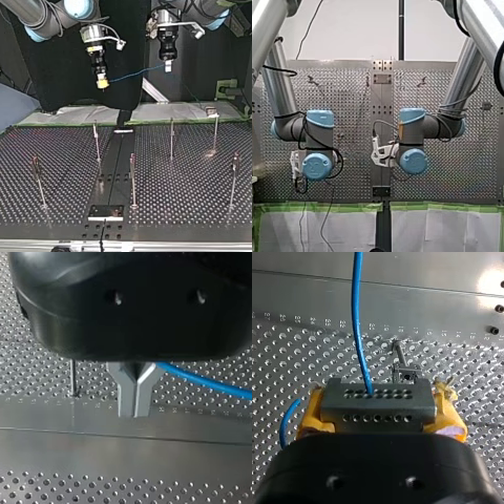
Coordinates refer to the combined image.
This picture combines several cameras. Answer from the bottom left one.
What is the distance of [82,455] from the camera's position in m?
0.520

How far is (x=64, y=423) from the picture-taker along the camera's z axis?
554mm

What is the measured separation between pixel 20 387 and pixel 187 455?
27.8cm

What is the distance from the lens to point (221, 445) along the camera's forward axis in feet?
1.813

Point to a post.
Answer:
(72,376)

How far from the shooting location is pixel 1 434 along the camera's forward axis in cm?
53.0

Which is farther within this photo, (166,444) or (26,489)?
(166,444)

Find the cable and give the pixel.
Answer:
(240,390)

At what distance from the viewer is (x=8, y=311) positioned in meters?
0.718

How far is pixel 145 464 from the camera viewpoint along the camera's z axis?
0.518 m

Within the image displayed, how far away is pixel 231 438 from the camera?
563 millimetres

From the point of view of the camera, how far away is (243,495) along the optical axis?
0.503m

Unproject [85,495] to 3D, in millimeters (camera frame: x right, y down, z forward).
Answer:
(-52, 152, 479)

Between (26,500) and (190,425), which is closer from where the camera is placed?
(26,500)

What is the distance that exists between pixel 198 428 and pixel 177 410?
4.2 centimetres

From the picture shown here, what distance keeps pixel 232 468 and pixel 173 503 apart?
10.3 centimetres

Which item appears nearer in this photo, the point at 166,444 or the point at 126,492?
the point at 126,492

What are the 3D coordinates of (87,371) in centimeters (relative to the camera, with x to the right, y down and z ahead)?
(-6.6, -1.1, 63.0)

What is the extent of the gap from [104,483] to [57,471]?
6.5cm
